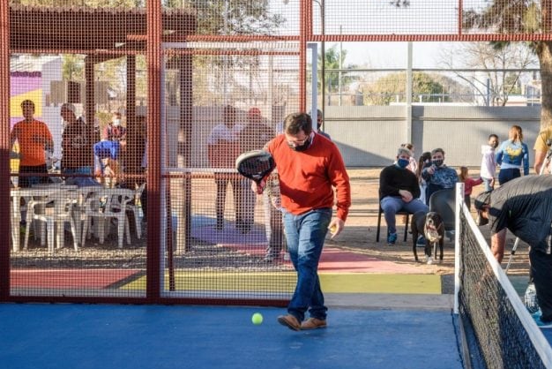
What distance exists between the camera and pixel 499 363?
5.60m

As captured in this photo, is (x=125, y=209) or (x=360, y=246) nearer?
(x=125, y=209)

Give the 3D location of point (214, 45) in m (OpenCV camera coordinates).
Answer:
(-0.61, -1.38, 9.13)

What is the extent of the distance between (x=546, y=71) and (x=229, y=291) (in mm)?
11235

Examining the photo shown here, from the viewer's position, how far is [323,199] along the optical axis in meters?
8.20

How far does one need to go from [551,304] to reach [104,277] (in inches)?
206

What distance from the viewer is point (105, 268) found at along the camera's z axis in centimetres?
1171

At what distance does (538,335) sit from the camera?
3.69 metres

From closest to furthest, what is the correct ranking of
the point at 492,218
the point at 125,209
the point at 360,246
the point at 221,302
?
the point at 492,218, the point at 221,302, the point at 125,209, the point at 360,246

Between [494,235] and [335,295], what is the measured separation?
2.34 m

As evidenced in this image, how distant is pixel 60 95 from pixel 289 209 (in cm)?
331

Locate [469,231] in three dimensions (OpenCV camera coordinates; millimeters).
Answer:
(1751, 427, 8250)

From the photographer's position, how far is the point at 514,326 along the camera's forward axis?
469 centimetres

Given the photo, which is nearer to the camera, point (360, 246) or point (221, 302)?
point (221, 302)

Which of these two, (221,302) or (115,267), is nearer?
(221,302)

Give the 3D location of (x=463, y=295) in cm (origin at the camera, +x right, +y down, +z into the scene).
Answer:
(179, 106, 873)

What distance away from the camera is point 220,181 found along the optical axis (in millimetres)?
9484

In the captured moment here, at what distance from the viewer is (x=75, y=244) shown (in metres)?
12.1

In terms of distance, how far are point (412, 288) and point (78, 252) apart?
452cm

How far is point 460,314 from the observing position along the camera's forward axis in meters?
8.82

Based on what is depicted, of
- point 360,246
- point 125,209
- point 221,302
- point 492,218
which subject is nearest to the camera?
point 492,218

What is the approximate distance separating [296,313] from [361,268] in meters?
4.15

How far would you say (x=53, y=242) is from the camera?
39.4 ft
